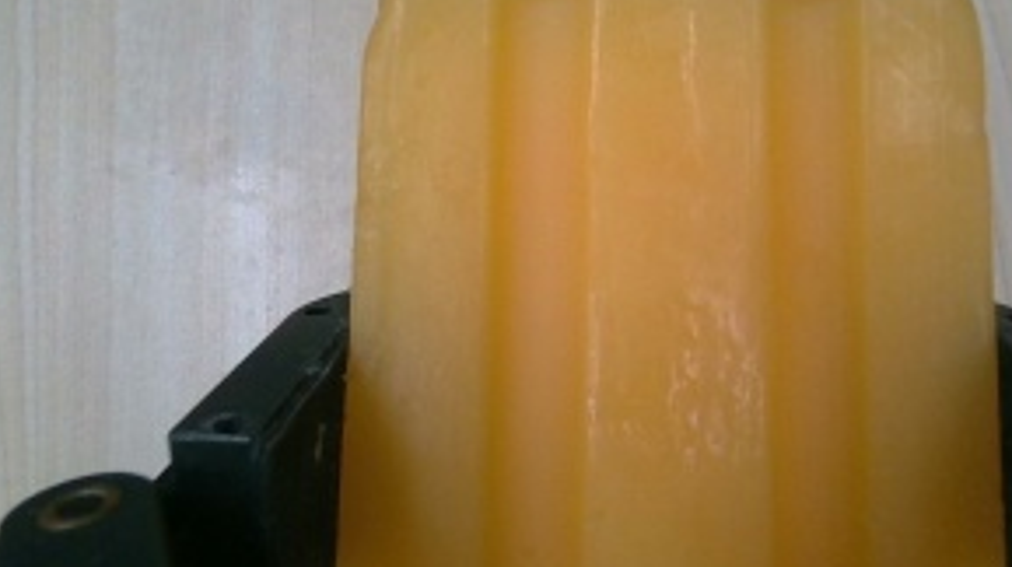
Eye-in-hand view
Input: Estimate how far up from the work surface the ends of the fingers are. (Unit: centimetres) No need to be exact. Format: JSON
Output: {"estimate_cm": 10}
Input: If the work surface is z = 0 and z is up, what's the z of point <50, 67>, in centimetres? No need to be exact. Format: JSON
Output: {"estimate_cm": 0}
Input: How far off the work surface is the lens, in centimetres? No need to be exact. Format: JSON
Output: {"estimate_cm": 21}
